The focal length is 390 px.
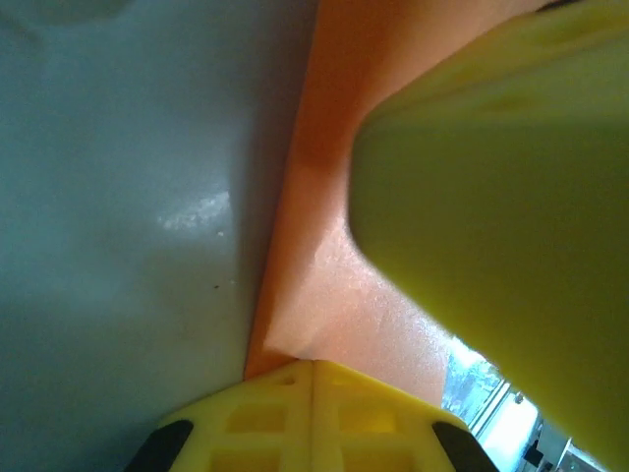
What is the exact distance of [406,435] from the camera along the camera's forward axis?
0.060 meters

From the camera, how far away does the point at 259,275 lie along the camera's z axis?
71 mm

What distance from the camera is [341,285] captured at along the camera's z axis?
0.283 ft

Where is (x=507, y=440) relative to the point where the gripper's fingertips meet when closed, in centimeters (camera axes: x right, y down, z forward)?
(23.3, 20.0, 35.3)

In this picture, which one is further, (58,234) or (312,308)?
(312,308)

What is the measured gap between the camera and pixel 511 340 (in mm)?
35

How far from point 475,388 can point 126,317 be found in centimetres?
22.9

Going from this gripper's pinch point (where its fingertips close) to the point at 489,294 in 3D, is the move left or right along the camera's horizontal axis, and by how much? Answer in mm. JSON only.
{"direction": "right", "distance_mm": 16}

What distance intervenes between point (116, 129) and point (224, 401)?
0.165 feet

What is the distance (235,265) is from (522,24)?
56mm

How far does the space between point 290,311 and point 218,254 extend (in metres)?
0.022

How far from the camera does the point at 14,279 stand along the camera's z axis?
4.4cm

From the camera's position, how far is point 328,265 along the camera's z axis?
3.16 inches

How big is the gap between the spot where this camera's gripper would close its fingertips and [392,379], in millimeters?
46

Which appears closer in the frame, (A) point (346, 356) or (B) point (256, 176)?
(B) point (256, 176)

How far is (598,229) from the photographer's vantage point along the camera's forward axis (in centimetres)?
2.7

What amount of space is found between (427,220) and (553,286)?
0.47 inches

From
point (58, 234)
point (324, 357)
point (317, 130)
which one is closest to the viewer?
point (58, 234)

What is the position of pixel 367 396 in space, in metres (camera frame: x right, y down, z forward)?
(0.011, 0.029, 0.072)

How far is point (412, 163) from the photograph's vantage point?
35 mm

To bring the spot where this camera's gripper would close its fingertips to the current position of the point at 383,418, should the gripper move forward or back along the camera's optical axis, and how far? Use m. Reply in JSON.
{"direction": "back", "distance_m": 0.023}

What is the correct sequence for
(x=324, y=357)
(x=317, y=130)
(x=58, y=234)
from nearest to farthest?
1. (x=58, y=234)
2. (x=317, y=130)
3. (x=324, y=357)

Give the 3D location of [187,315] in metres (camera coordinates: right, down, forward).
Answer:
(-0.020, 0.012, 0.062)

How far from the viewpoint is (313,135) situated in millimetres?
66

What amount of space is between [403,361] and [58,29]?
123mm

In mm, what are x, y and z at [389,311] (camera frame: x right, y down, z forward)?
(23, 20, 108)
